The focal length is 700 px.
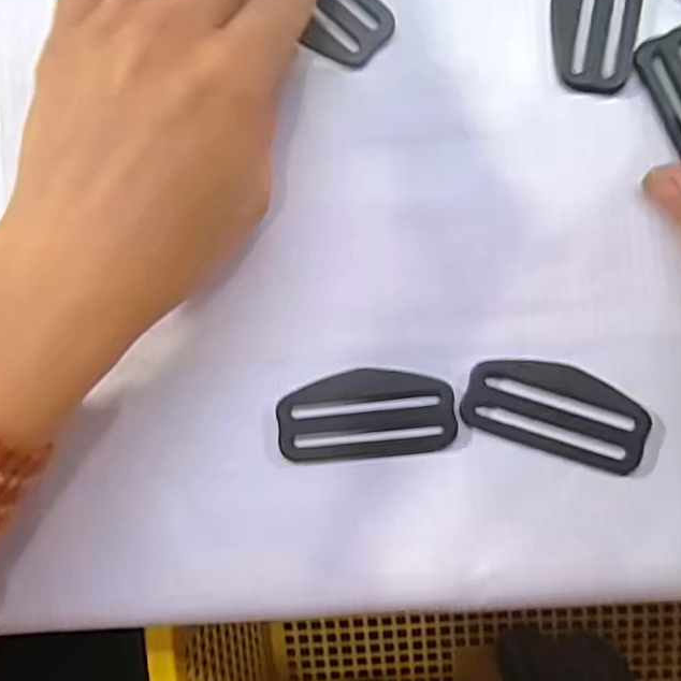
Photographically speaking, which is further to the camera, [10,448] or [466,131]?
[466,131]

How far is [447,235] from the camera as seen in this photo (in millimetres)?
238

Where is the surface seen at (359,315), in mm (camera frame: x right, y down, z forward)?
(6, -8, 237)

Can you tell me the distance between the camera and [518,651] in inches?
14.48

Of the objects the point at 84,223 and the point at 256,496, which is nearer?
the point at 84,223

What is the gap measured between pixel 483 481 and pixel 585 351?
2.13 inches

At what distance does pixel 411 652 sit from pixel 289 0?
0.32 metres

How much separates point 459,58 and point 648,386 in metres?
0.13

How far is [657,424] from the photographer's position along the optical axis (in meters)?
0.23

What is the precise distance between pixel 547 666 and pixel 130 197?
32.9 cm

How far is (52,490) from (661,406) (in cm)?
20.9

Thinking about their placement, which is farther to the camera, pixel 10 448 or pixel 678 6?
pixel 678 6

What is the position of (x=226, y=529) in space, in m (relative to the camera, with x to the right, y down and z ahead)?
(-0.039, 0.065, 0.233)

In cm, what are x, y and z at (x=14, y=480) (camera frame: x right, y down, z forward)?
(-8.8, 3.8, 18.3)

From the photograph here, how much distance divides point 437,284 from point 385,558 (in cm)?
9.3

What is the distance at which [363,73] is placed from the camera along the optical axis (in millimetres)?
244

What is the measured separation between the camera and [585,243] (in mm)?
236

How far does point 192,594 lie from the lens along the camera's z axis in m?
0.23

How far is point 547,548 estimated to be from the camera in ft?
0.75

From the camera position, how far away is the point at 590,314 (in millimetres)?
234

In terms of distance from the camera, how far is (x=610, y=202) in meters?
0.24
